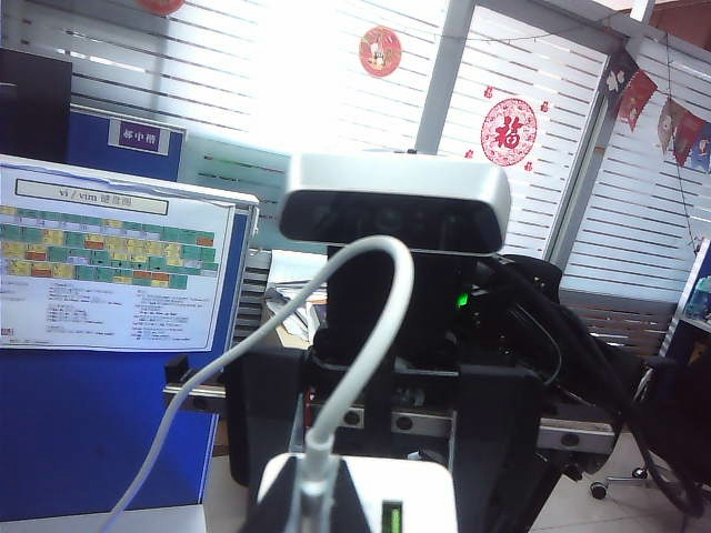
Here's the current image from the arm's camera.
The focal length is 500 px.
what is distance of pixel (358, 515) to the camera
7.9 centimeters.

